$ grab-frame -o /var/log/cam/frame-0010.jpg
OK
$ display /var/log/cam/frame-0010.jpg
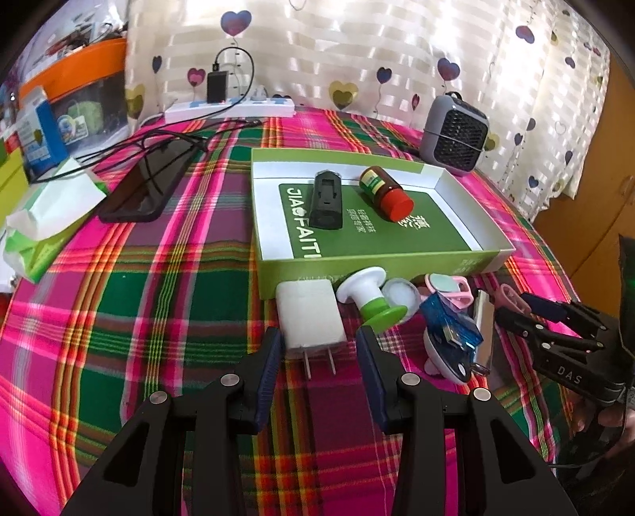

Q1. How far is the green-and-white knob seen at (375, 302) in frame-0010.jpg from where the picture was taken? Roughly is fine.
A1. ~5 inches

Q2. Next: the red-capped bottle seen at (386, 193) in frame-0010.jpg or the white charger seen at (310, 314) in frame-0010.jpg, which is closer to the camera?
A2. The white charger

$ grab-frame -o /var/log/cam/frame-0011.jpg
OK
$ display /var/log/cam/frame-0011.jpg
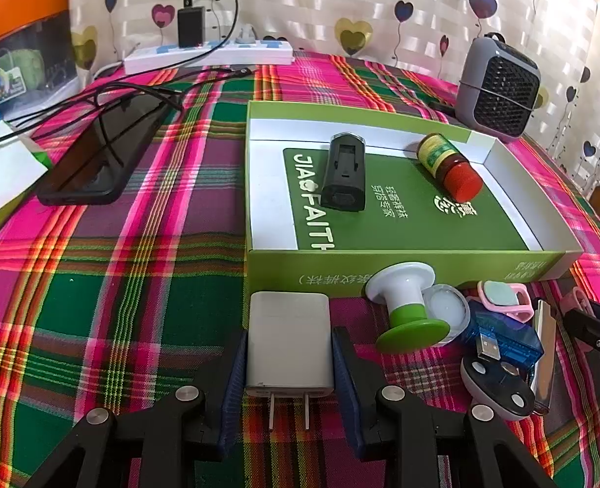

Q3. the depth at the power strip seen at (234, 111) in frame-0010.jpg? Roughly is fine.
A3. ~14 inches

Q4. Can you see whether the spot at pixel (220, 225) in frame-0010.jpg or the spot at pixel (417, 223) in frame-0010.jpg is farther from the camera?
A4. The spot at pixel (417, 223) in frame-0010.jpg

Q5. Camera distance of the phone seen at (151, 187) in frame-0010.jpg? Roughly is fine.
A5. ~8 inches

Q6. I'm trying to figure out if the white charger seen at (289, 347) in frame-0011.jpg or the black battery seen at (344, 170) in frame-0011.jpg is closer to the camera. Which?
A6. The white charger

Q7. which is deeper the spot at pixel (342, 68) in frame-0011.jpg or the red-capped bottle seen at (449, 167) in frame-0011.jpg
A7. The spot at pixel (342, 68) in frame-0011.jpg

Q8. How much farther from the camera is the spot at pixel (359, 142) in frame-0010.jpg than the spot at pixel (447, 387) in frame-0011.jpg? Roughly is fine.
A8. 10 inches

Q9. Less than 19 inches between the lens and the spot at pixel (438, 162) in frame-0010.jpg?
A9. Yes

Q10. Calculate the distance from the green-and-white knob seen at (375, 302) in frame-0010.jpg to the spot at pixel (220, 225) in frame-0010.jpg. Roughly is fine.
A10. ~5 inches

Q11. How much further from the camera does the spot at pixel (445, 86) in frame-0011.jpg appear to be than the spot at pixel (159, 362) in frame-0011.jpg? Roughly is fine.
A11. ~15 inches

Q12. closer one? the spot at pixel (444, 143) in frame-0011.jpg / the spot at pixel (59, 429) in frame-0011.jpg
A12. The spot at pixel (59, 429) in frame-0011.jpg

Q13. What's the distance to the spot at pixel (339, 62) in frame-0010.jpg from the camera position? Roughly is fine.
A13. ~15 inches

